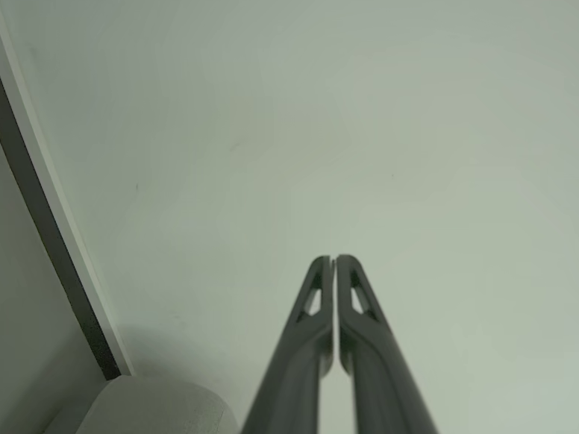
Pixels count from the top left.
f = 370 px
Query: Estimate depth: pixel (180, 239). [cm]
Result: 66.7 cm.
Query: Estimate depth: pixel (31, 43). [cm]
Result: 53.3 cm.
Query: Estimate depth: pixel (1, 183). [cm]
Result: 60.4 cm.
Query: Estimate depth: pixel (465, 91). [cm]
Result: 50.5 cm.
